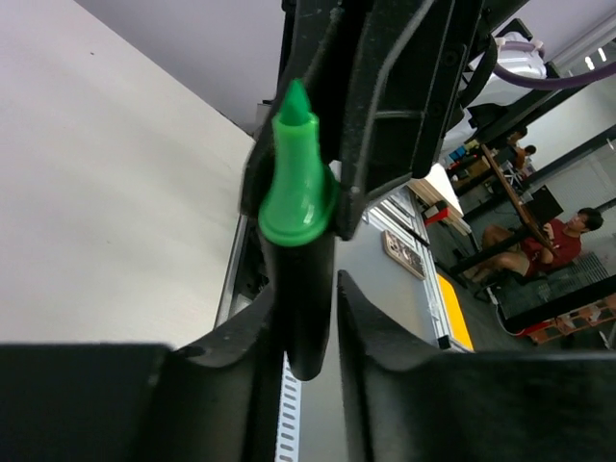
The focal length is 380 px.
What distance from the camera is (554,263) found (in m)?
3.716

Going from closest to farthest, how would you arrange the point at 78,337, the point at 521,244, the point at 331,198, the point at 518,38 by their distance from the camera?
the point at 331,198
the point at 78,337
the point at 518,38
the point at 521,244

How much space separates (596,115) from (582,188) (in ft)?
2.912

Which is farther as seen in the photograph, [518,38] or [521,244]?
[521,244]

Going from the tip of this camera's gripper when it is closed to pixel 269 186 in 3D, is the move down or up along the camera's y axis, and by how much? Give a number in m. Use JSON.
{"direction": "up", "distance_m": 0.029}

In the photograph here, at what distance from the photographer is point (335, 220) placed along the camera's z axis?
78 millimetres

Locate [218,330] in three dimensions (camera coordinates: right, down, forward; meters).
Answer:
(-0.023, 0.024, 0.091)

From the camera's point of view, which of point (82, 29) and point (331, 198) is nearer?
point (331, 198)

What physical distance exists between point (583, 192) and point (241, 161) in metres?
4.613

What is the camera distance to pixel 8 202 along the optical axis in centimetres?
33.6

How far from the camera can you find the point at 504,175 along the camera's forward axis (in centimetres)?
358.6

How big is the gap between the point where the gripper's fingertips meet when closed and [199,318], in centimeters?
30.5

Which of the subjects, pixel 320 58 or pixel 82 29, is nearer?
pixel 320 58

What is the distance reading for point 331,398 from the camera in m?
0.491

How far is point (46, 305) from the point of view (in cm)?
31.5

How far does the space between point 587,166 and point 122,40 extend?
488.3cm

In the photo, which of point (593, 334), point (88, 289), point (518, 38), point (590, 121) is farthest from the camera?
point (590, 121)

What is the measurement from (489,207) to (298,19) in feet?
15.026

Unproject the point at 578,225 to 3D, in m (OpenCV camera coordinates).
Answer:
(2.588, -0.069, 3.637)

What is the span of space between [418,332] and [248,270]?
1.389 feet

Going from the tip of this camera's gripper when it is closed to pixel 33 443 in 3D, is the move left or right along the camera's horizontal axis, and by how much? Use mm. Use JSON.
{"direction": "left", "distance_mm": 21}

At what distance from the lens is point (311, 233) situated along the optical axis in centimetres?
7.5

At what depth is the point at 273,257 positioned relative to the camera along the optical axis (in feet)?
0.265

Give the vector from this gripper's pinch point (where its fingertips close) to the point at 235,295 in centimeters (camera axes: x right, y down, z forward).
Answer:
(-9.5, 5.9, 31.9)

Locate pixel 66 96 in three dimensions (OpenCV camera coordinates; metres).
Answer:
(-0.295, -0.163, 0.446)

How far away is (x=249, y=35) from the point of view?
640mm

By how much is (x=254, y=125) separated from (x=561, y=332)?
14.411ft
